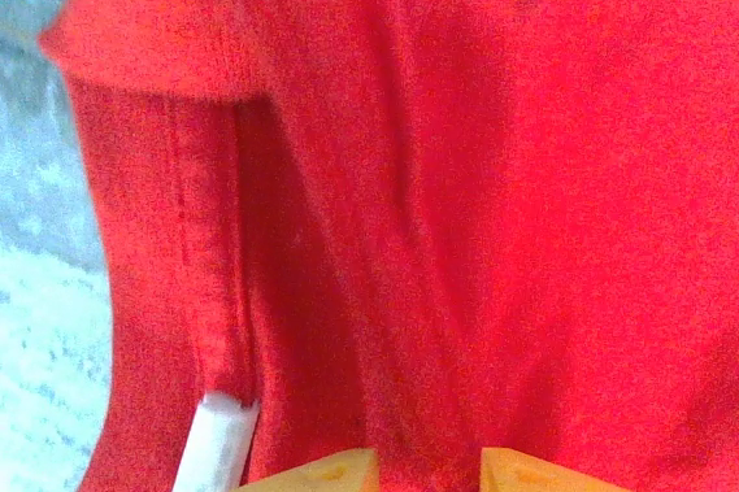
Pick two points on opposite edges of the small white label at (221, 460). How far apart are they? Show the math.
True span ≈ 1.1 cm
Edge pixels: (185, 449), (243, 467)
Apparent span = √((243 - 185)² + (467 - 449)²) = 61 px
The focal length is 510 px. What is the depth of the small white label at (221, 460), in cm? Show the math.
Depth = focal length × true span / apparent span = 510 × 1.1 / 61 = 9.2 cm
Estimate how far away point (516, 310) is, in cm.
9.2
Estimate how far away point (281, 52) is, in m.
0.082
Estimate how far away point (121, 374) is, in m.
0.094
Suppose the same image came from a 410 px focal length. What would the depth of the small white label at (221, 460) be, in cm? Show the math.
Depth = focal length × true span / apparent span = 410 × 1.1 / 61 = 7.4 cm
